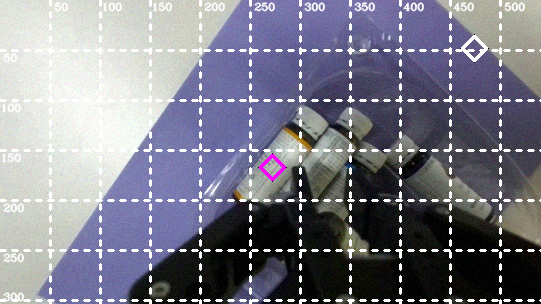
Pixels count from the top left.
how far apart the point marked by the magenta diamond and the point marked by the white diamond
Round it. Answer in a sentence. Going straight from the point marked by the magenta diamond to the point marked by the white diamond covers 18 cm.
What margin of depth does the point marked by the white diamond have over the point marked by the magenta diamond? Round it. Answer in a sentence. The additional distance from the camera to the point marked by the white diamond, beyond the point marked by the magenta diamond, is 3 cm.
